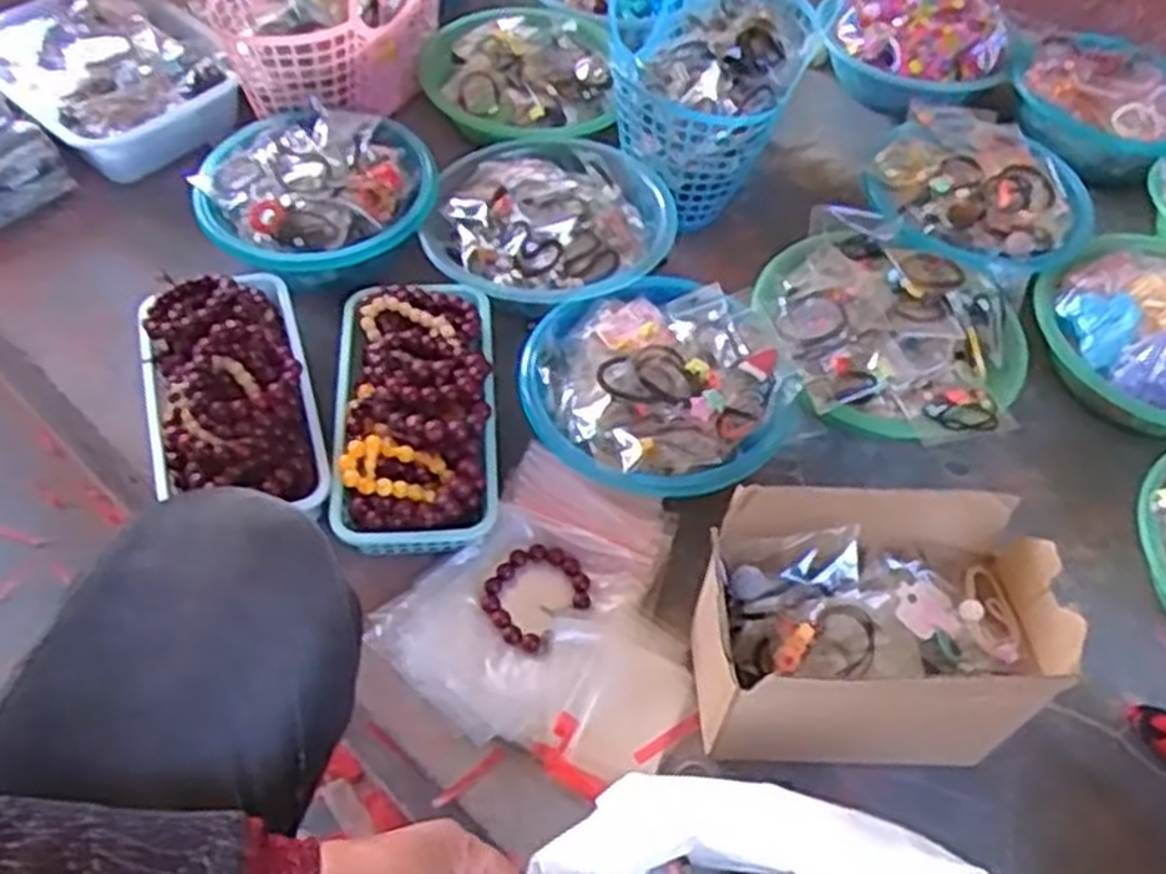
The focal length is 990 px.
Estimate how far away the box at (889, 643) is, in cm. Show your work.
Opposite edges: (691, 625), (1086, 625)
Actual size ≈ 26.7 cm
Size in the image = 1086 − 691 = 395 px
Distance from the camera = focal length × actual size ÷ size in the image = 990 × 26.7 ÷ 395 = 66.9 cm
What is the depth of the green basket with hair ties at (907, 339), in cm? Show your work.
Opposite edges: (753, 308), (1014, 308)
Actual size ≈ 23.5 cm
Size in the image = 1014 − 753 = 261 px
Distance from the camera = focal length × actual size ÷ size in the image = 990 × 23.5 ÷ 261 = 89.1 cm
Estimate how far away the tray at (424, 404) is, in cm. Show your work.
Opposite edges: (414, 284), (412, 554)
Actual size ≈ 22.3 cm
Size in the image = √((414 − 412)² + (554 − 284)²) = 270 px
Distance from the camera = focal length × actual size ÷ size in the image = 990 × 22.3 ÷ 270 = 81.8 cm
